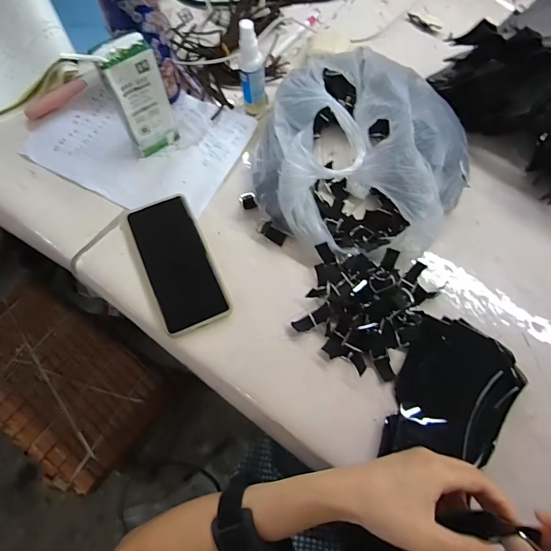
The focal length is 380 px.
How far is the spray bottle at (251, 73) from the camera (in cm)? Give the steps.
Opposite edges: (245, 18), (255, 116)
Actual span parallel to the image plane ≈ 12.1 cm
Apparent span = sqrt((255 - 245)^2 + (116 - 18)^2) = 99 px
Distance from the camera = focal length * actual span / apparent span = 380 * 12.1 / 99 = 46.4 cm
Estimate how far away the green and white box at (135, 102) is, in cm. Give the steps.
Opposite edges: (115, 39), (167, 146)
Actual span parallel to the image plane ≈ 13.8 cm
Apparent span = sqrt((167 - 115)^2 + (146 - 39)^2) = 119 px
Distance from the camera = focal length * actual span / apparent span = 380 * 13.8 / 119 = 44.1 cm
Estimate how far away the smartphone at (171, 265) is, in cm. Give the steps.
Opposite edges: (154, 203), (203, 325)
Actual span parallel to the image plane ≈ 15.2 cm
Apparent span = sqrt((203 - 154)^2 + (325 - 203)^2) = 131 px
Distance from the camera = focal length * actual span / apparent span = 380 * 15.2 / 131 = 44.1 cm
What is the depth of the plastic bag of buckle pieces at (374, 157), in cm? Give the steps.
Opposite edges: (370, 48), (370, 258)
Actual span parallel to the image plane ≈ 24.2 cm
Apparent span = 258 - 48 = 210 px
Distance from the camera = focal length * actual span / apparent span = 380 * 24.2 / 210 = 43.8 cm
